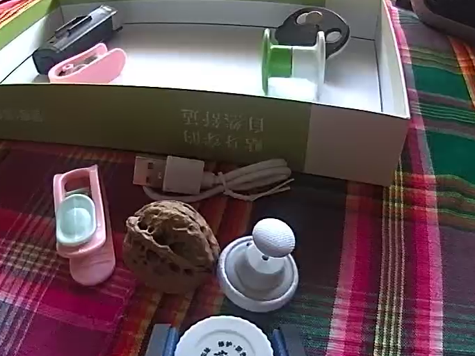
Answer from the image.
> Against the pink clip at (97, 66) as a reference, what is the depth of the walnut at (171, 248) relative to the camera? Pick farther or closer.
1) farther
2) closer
2
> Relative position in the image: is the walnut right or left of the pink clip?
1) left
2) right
2
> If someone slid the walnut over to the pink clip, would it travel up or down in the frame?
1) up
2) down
1
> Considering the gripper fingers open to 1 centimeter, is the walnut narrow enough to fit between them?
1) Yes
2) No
2
